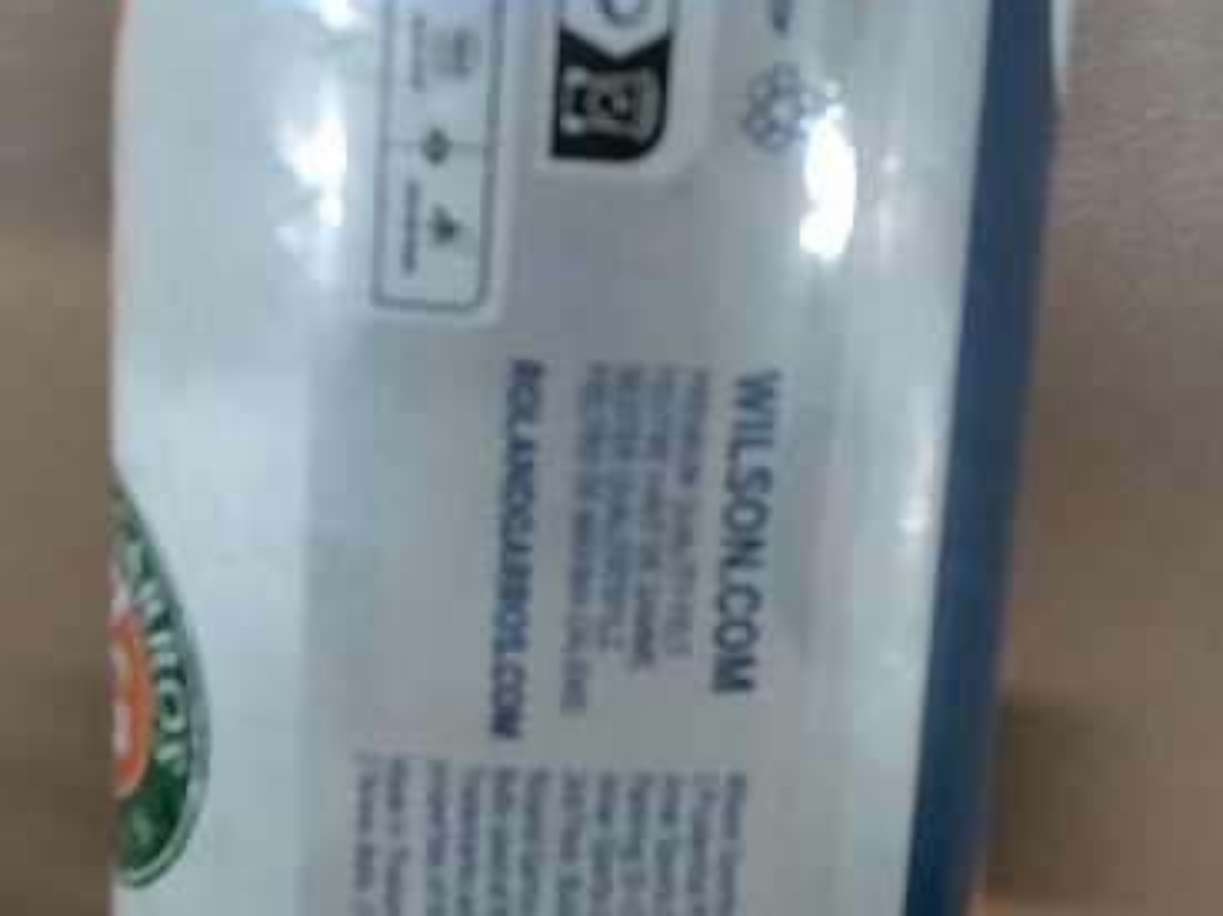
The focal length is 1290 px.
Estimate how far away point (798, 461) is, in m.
0.08
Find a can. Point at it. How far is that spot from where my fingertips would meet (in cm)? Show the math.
Where the fingertips would meet: at (563, 860), depth ≈ 16.4 cm
Can: at (574, 421), depth ≈ 7.6 cm
Forward = object depth - fingertip depth = 7.6 - 16.4 = -8.8 cm
Right of the fingertips ≈ 0.6 cm
Down from the fingertips ≈ -5.8 cm
Distance = sqrt(forward^2 + right^2 + down^2) = sqrt((-8.8)^2 + 0.6^2 + (-5.8)^2) = 10.6 cm
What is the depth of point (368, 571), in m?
0.08
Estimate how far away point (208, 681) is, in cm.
8.1
